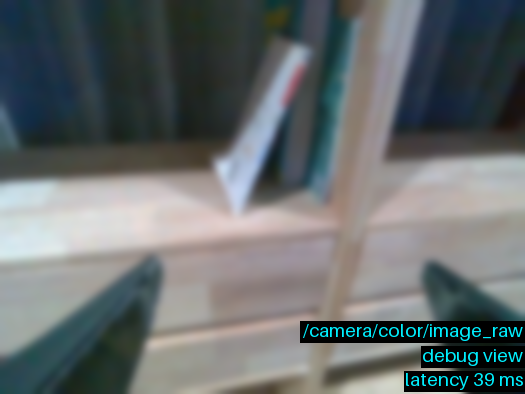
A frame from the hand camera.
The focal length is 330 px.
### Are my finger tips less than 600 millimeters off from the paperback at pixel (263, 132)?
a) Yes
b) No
a

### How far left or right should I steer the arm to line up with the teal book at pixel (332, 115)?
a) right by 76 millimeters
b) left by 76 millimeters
a

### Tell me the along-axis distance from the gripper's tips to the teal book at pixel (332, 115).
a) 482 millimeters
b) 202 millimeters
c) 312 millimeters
c

